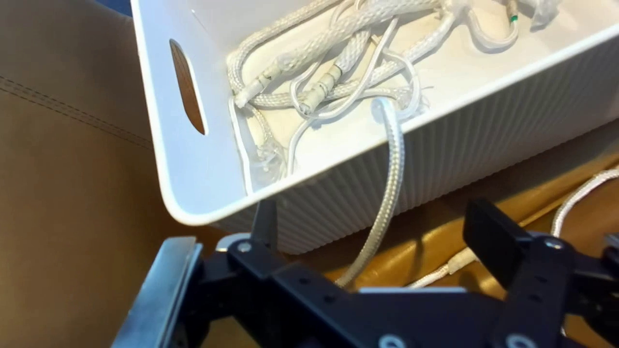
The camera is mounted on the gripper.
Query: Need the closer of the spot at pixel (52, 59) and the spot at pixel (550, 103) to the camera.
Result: The spot at pixel (550, 103).
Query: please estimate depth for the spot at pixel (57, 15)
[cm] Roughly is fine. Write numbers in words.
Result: Thirty centimetres.
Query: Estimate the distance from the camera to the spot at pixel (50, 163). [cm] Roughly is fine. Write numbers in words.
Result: Twenty centimetres.
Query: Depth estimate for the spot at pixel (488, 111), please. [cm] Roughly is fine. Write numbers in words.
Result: Eighteen centimetres.
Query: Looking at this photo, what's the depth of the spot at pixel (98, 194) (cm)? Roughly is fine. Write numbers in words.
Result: Twenty-one centimetres.
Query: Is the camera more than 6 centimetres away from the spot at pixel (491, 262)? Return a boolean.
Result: True
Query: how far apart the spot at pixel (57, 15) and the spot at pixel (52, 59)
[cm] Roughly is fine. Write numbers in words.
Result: Seven centimetres.
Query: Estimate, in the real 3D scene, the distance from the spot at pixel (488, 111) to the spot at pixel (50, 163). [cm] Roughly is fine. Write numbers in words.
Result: Twenty-three centimetres.
